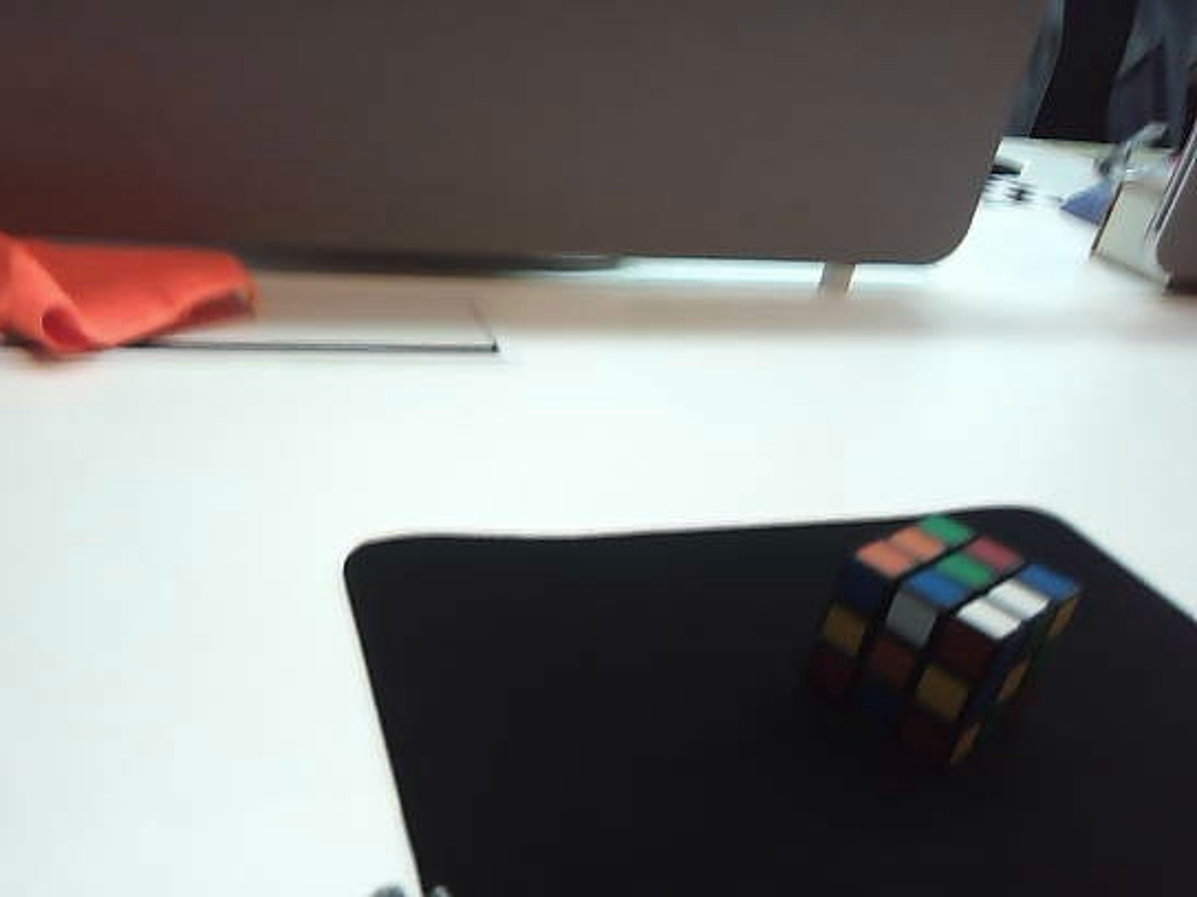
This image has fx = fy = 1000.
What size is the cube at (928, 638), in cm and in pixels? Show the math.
Actual size ≈ 7.9 cm
Edge pixels: (876, 724), (991, 538)
Apparent size = √((991 - 876)² + (724 - 538)²) = 219 px
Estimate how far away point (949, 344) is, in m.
0.730
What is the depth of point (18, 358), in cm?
54.0
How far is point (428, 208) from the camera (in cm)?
69.1
